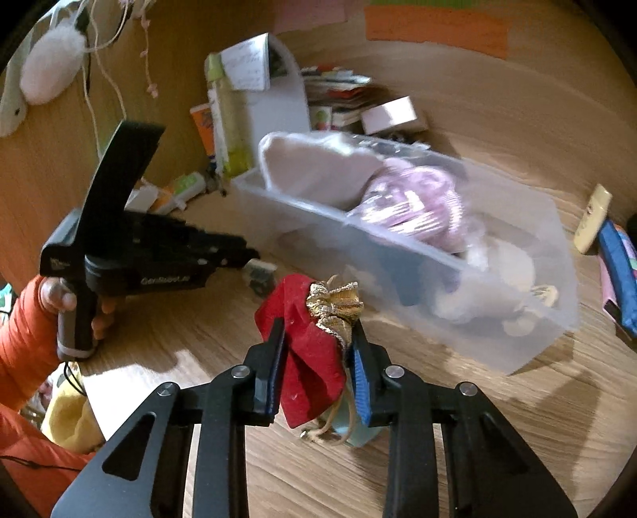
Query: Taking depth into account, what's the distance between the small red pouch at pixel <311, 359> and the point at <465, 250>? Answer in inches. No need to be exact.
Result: 4 in.
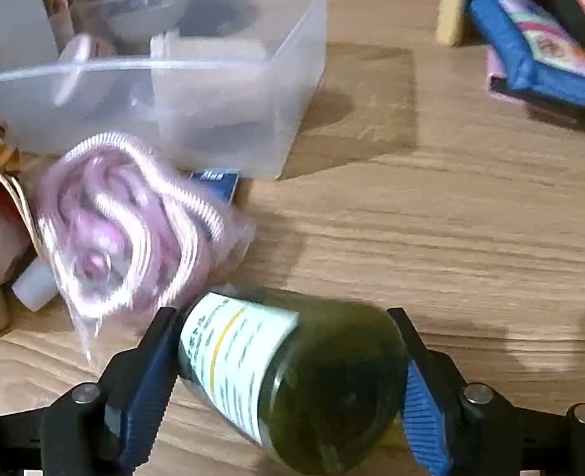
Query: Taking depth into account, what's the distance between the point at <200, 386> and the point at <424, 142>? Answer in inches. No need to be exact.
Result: 8 in.
